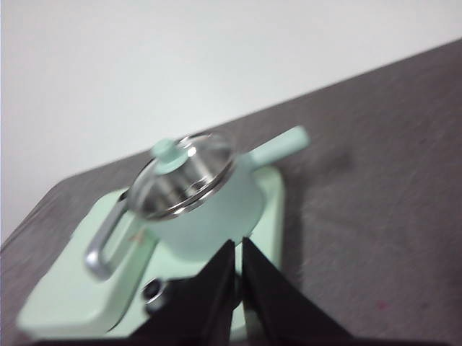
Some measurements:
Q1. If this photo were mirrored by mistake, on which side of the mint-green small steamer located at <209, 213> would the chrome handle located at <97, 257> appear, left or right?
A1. Right

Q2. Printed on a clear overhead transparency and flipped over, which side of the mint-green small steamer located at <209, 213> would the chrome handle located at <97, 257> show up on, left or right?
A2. Right

